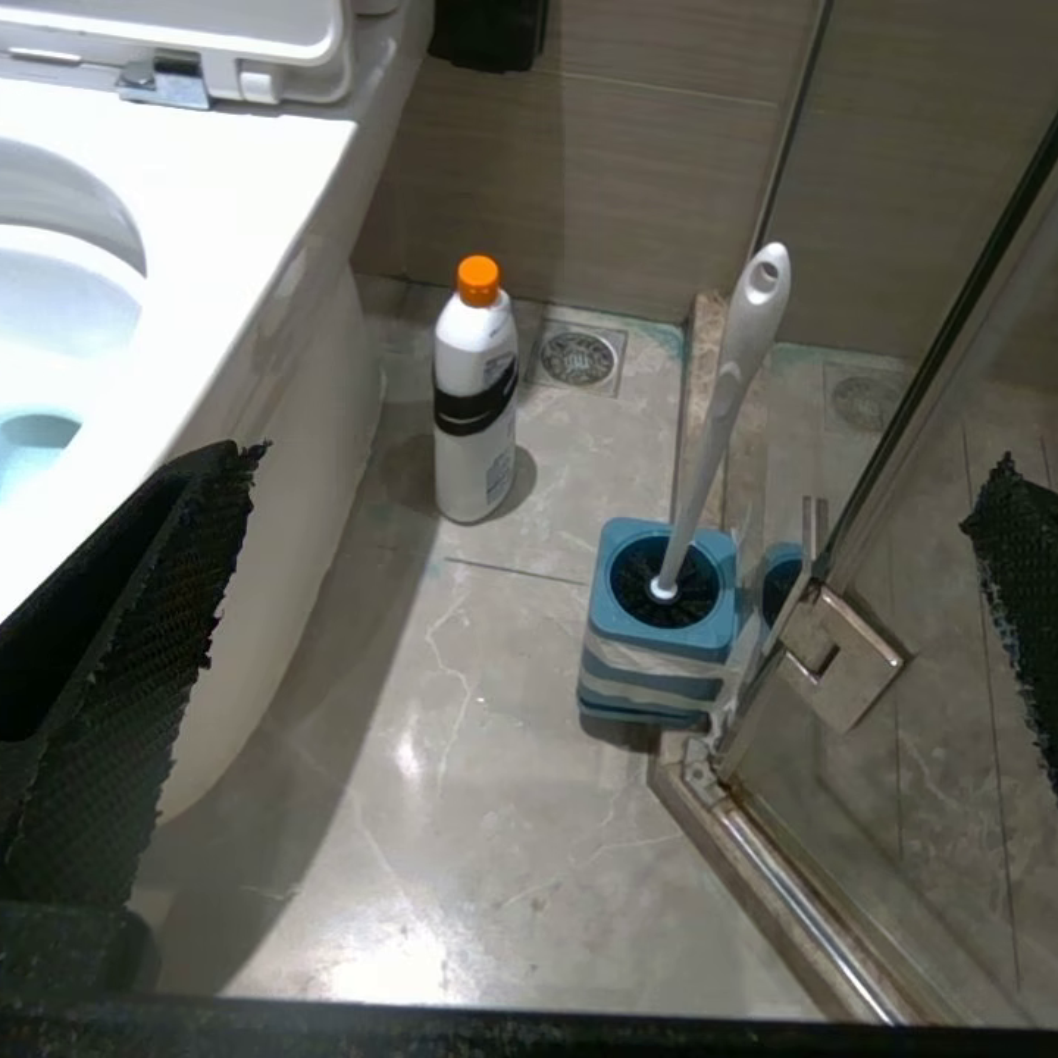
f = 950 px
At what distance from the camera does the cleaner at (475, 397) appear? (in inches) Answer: ~29.5 inches
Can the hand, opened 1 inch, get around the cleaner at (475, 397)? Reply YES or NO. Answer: NO
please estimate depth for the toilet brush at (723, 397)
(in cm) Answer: ~49.7 centimeters
